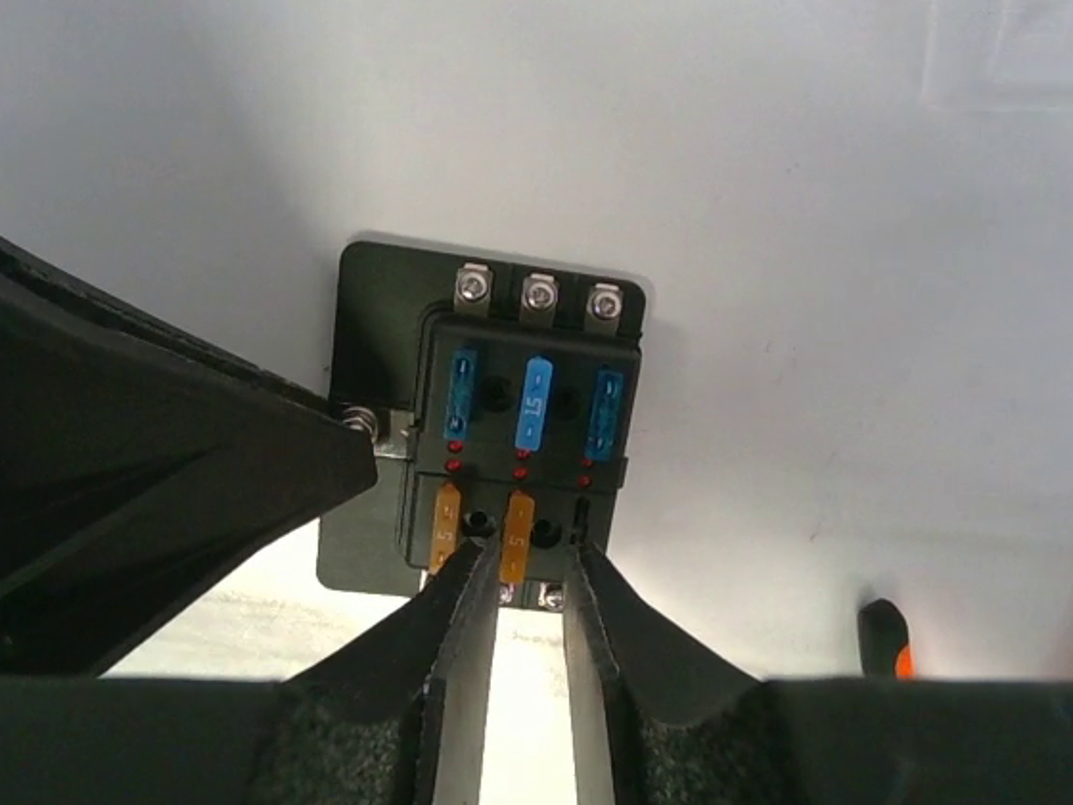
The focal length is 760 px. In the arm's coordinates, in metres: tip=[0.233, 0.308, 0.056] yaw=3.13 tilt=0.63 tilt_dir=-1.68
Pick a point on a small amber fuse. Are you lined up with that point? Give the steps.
Small amber fuse: at (520, 518)
Going straight down, the gripper lands at: (512, 522)
Offset right in the image ≈ 0.002 m
Offset up in the image ≈ 0.001 m
Image right, in the arm's axes = (cos(yaw), sin(yaw)) = (cos(3.13), sin(3.13)) = (-1.000, 0.012)
Image up, in the arm's axes = (-sin(yaw), cos(yaw)) = (-0.012, -1.000)
Move = offset right × image right + offset up × image up = 0.002 × (-1.000, 0.012) + 0.001 × (-0.012, -1.000) = (-0.002, -0.001) m
Target = tip + move = (0.233, 0.308) + (-0.002, -0.001) = (0.231, 0.307) m
Distance to move = √((-0.002)² + (-0.001)²) = 0.002 m
Lined up (within 0.02 m)? 0.002 < 0.02, so yes
